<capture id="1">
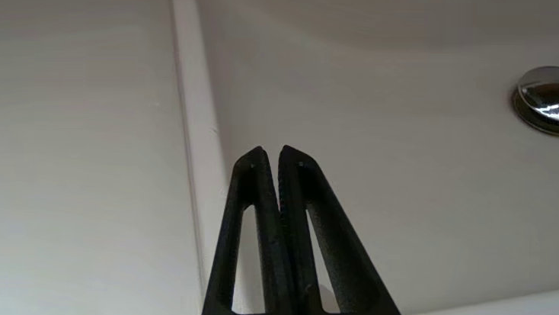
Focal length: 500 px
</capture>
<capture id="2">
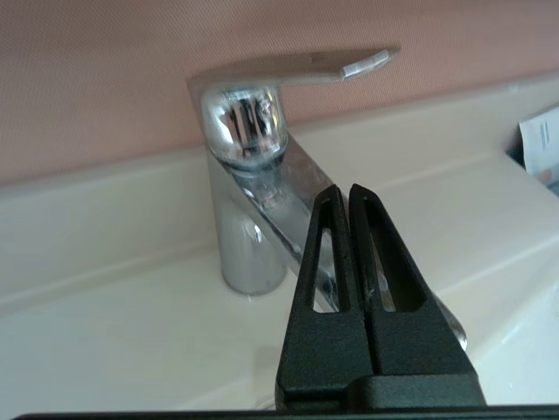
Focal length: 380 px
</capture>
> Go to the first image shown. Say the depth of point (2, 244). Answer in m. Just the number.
0.270
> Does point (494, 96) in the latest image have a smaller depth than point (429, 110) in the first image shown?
yep
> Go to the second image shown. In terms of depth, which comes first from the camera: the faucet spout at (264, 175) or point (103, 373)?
faucet spout at (264, 175)
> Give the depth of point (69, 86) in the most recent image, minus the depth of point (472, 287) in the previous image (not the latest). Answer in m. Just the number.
-0.116
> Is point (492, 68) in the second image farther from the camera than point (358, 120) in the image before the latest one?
nope
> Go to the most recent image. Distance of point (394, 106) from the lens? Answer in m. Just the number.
0.313
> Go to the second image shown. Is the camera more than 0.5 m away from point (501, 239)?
nope
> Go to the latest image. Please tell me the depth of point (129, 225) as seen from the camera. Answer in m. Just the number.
0.276
